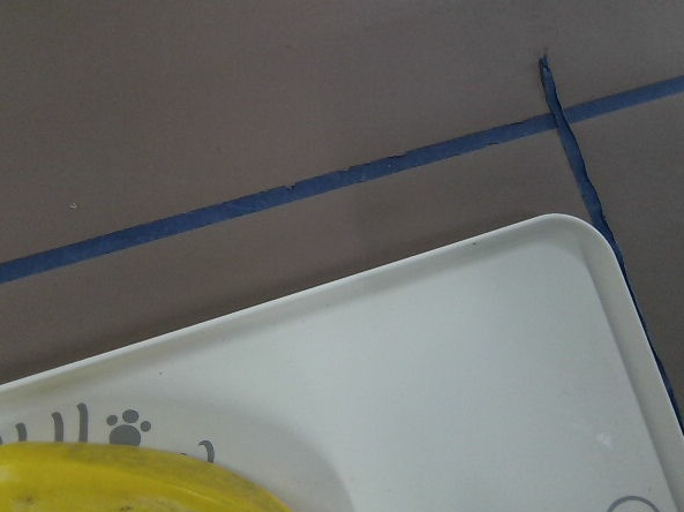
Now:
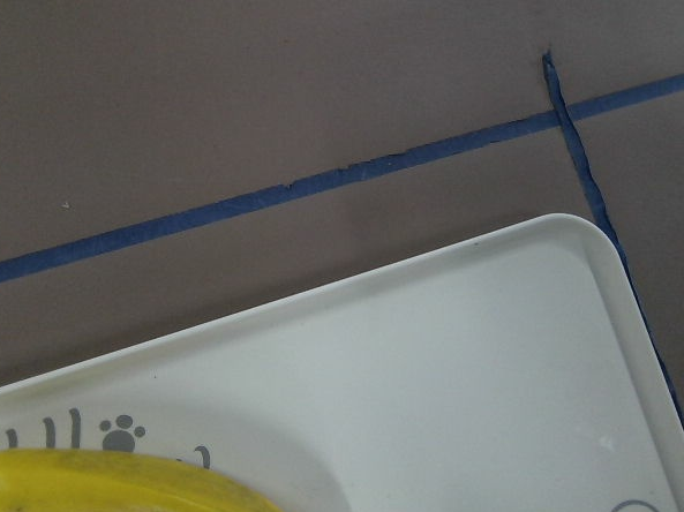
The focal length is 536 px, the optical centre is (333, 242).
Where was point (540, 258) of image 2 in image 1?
[538, 258]
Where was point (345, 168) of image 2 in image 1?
[346, 170]
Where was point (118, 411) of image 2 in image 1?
[124, 406]
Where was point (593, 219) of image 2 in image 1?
[590, 220]
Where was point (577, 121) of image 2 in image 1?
[573, 124]
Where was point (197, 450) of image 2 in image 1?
[202, 444]
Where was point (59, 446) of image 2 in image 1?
[67, 440]
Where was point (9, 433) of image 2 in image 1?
[19, 426]
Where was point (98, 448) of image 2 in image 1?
[105, 441]
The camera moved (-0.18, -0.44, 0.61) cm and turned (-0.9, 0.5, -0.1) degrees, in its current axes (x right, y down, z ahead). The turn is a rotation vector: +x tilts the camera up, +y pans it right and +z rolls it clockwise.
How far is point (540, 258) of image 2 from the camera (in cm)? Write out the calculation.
Match in image 1: (538, 258)
Lens distortion: small
With the camera's turn undone = (538, 258) rotated by (0.9, -0.5, 0.1) degrees = (533, 250)
Parallax in y = 250 - 258 = -8 px, too small to triangulate
Depth by eye ≈ 29.4 cm
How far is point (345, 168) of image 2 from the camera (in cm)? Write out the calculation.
Match in image 1: (346, 170)
Lens distortion: small
With the camera's turn undone = (346, 170) rotated by (0.9, -0.5, 0.1) degrees = (341, 161)
Parallax in y = 161 - 168 = -7 px, too small to triangulate
Depth by eye ≈ 28.9 cm
